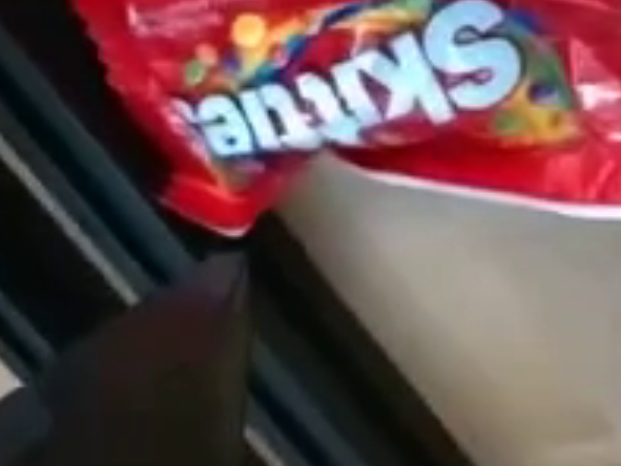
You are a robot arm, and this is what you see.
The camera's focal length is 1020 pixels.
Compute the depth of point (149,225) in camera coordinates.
About 16.8 centimetres
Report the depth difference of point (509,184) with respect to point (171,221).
About -3.3 centimetres
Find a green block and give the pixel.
Not in this picture
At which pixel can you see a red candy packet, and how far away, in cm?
(373,58), 12.7 centimetres
